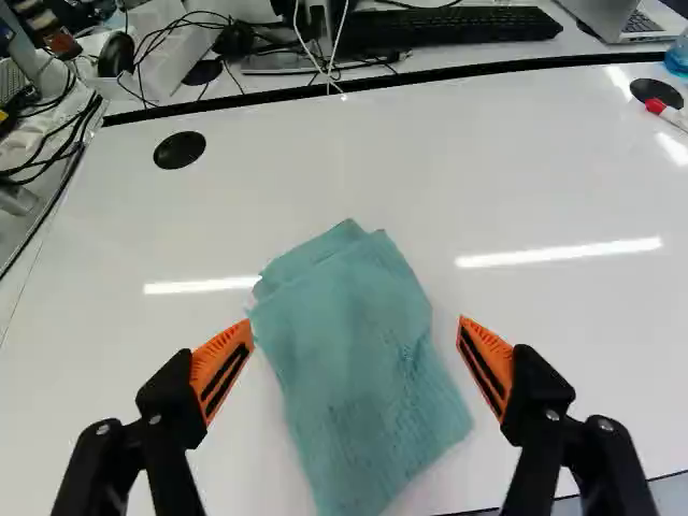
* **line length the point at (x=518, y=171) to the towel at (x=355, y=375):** 359 millimeters.
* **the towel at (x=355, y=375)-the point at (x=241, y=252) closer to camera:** The towel at (x=355, y=375).
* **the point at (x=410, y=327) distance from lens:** 266 millimeters.
